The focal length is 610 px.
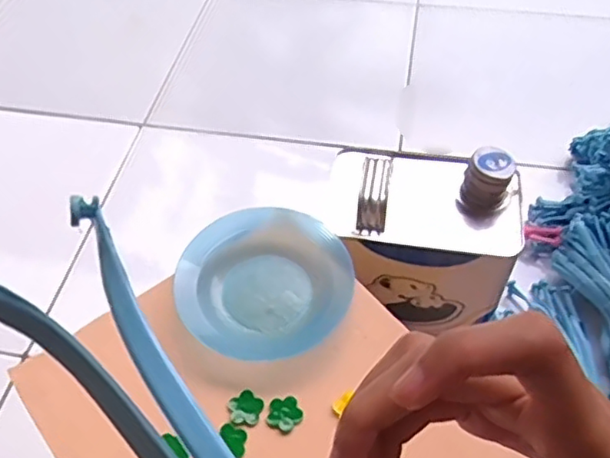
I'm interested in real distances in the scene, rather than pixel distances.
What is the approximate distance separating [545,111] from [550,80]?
0.101 metres

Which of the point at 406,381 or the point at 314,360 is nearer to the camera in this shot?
the point at 406,381

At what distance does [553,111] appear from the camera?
127.2 centimetres

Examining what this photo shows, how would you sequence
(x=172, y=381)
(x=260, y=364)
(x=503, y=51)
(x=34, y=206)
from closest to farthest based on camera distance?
(x=172, y=381) < (x=260, y=364) < (x=34, y=206) < (x=503, y=51)

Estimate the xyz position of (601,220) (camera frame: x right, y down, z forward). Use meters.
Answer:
(0.343, -0.010, 0.708)

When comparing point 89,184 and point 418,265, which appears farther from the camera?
point 89,184

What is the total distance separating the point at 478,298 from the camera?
0.539 metres

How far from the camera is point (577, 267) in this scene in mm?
694

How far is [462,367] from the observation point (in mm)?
160

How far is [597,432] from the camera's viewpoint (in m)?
0.171

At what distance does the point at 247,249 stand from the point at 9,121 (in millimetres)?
714

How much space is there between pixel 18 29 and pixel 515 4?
3.573ft

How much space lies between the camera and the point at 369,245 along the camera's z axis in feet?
1.697

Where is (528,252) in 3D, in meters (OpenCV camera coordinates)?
(0.280, 0.029, 0.763)

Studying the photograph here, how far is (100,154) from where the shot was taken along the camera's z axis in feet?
3.452

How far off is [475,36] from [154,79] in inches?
24.59

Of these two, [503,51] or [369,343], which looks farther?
[503,51]

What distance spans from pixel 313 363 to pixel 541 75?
975 mm

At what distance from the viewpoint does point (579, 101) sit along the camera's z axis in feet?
3.987

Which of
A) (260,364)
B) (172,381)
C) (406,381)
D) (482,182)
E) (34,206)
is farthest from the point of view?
(34,206)

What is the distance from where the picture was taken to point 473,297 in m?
0.541

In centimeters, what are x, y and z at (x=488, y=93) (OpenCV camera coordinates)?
(39.5, -29.1, 131.2)

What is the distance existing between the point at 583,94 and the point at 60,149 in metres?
0.981
